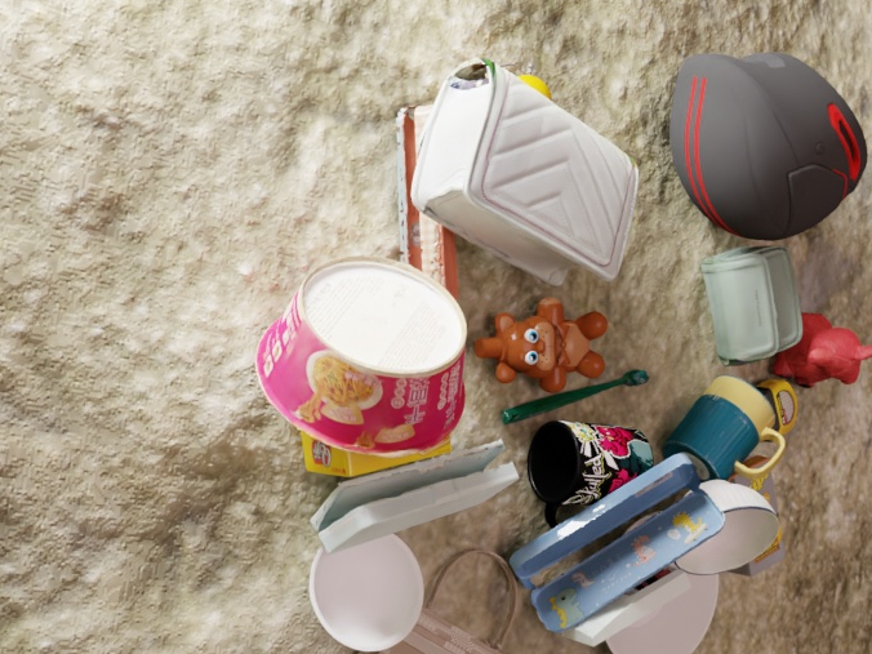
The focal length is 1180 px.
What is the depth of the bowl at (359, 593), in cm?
104.1
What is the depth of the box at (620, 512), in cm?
115.9
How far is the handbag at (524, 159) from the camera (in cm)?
106.0
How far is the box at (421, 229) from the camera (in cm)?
108.4
